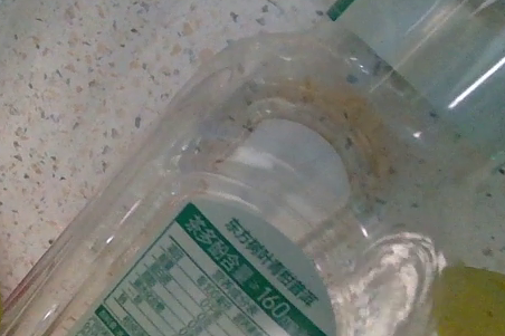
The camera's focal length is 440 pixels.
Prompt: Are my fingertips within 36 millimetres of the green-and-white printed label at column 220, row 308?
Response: Yes

